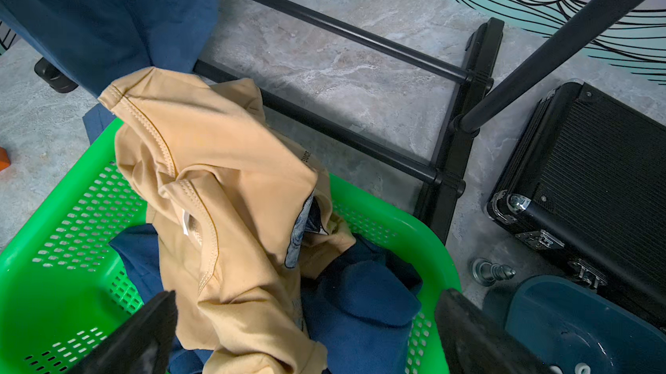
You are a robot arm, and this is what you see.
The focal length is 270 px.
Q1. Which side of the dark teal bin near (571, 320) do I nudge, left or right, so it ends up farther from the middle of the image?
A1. Left.

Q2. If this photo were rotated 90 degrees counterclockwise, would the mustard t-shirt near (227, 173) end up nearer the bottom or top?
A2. Bottom.

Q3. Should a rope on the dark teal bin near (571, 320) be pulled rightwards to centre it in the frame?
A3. No.

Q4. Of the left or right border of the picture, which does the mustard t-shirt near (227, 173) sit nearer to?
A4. Left.

